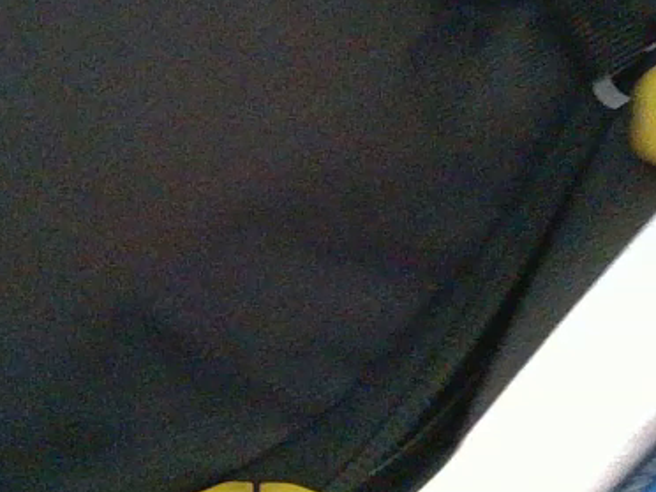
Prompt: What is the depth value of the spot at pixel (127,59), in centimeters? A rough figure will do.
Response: Around 16 centimeters

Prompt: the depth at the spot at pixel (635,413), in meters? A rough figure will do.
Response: Around 0.21 meters

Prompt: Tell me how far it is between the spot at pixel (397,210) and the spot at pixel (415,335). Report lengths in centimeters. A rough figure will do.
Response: Around 3 centimeters

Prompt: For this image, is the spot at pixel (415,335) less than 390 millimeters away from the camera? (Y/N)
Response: Y

